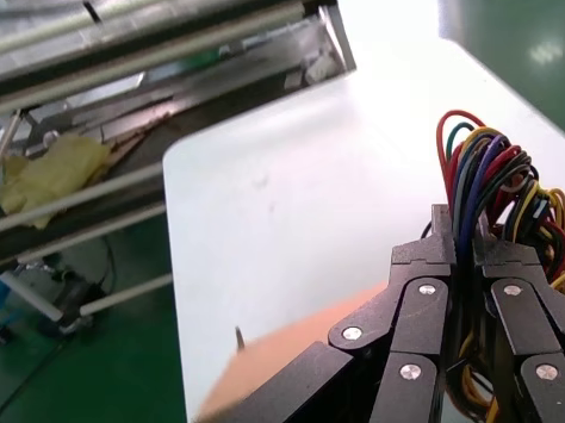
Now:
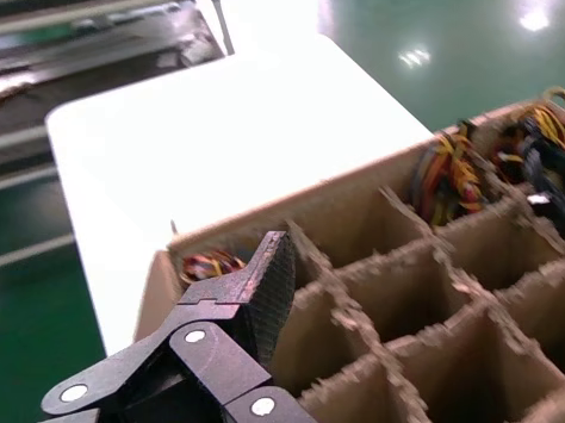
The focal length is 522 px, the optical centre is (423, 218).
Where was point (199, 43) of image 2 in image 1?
[322, 59]
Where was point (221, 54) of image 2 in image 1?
[342, 69]
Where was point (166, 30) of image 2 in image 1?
[293, 49]
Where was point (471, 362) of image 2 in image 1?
out of view
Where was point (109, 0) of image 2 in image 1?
[228, 25]
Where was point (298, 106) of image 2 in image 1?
[421, 128]
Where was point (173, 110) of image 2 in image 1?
[285, 140]
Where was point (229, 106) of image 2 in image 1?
[344, 133]
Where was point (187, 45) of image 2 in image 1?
[311, 63]
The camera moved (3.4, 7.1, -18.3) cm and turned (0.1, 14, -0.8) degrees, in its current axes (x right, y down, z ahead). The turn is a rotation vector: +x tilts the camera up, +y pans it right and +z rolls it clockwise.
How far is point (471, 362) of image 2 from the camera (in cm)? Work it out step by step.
Same point in image 1: out of view, so can't triangulate
Depth by eye ≈ 40.4 cm
